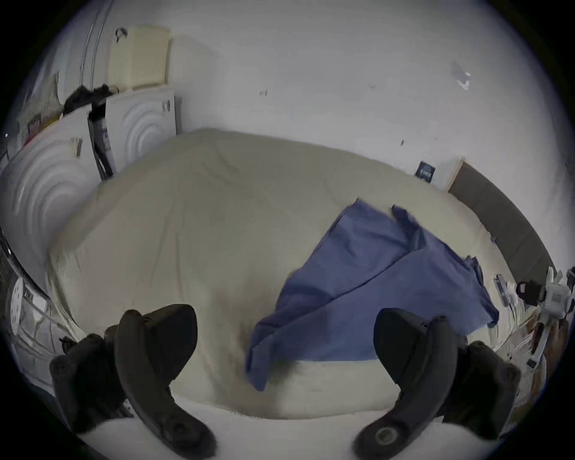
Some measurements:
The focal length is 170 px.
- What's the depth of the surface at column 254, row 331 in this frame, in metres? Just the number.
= 0.195
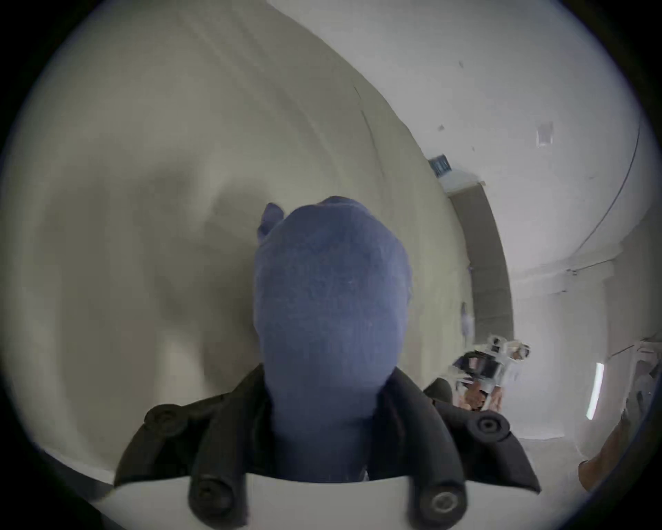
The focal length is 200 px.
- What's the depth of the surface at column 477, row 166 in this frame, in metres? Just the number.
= 1.063
